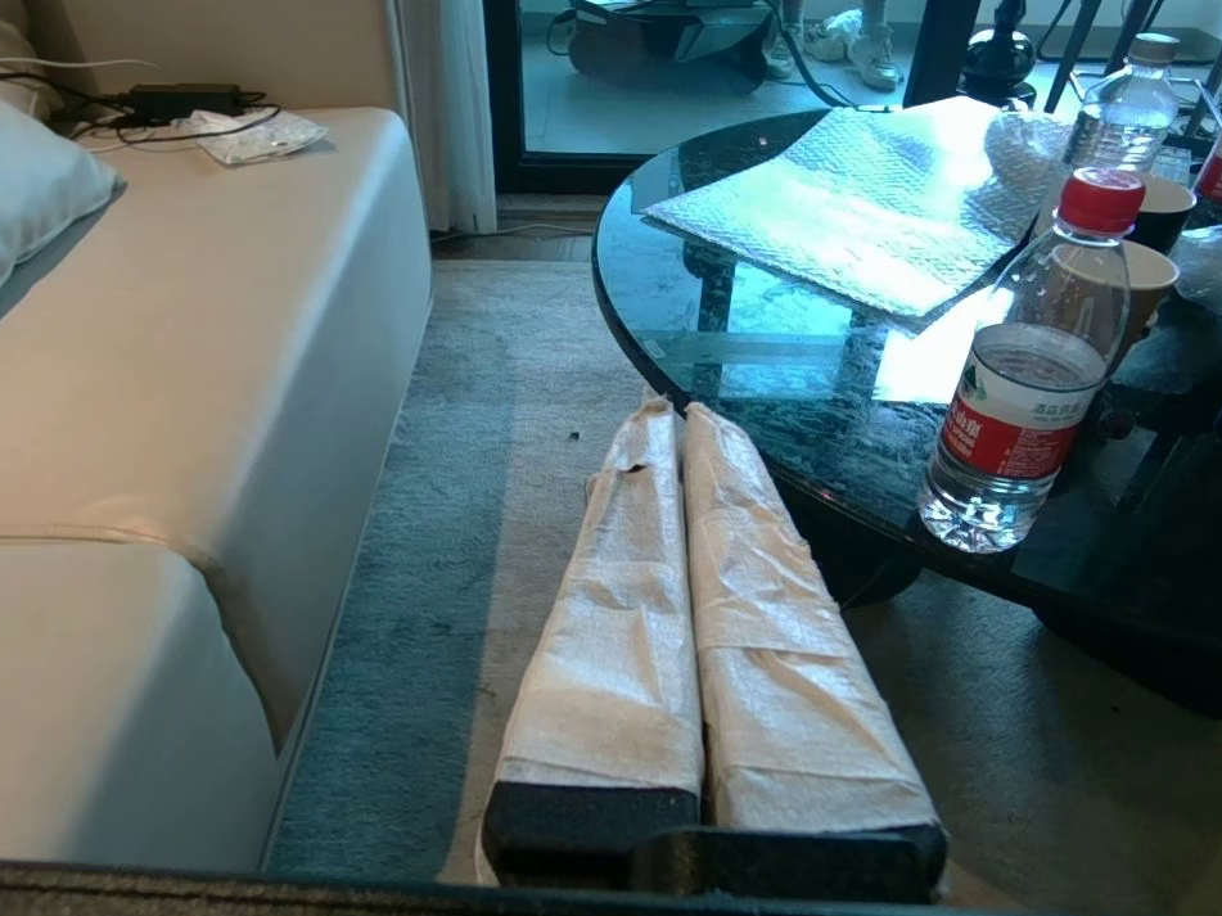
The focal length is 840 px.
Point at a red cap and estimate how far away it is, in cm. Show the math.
Position in the image: (1101, 201)
Opposite edges: (1095, 231), (1108, 168)
Size in pixels = √((1108 - 1095)² + (231 - 168)²) = 64 px
Physical size ≈ 2.9 cm
Depth = focal length · physical size / size in pixels = 840 · 2.9 / 64 = 38.1 cm
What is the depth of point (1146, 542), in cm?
49.8
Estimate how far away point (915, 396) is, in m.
0.606
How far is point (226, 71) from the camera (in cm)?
104.8
